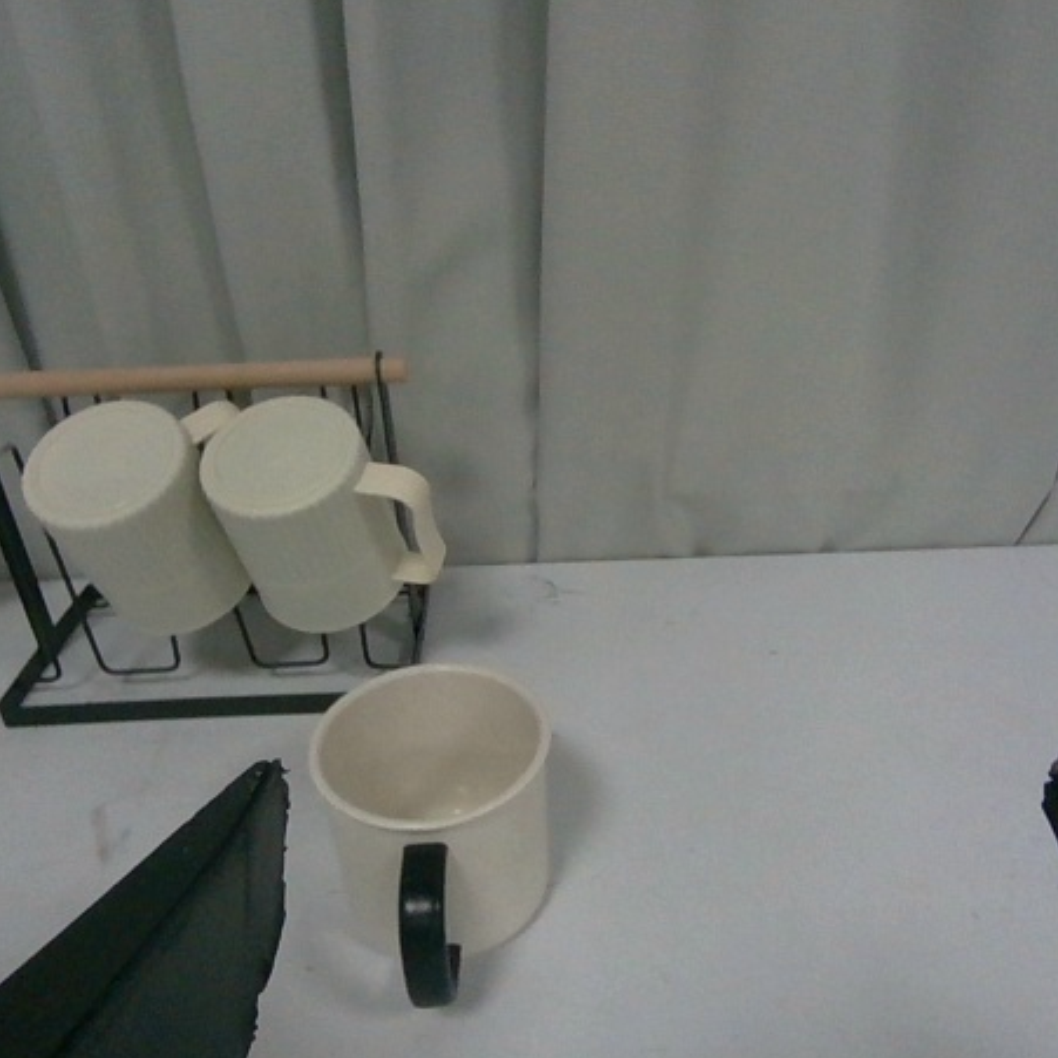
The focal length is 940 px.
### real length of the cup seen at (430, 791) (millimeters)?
around 118 mm

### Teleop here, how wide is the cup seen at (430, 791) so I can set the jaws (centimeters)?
Something like 8.0 cm.

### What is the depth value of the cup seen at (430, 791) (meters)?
Somewhere near 0.440 m.

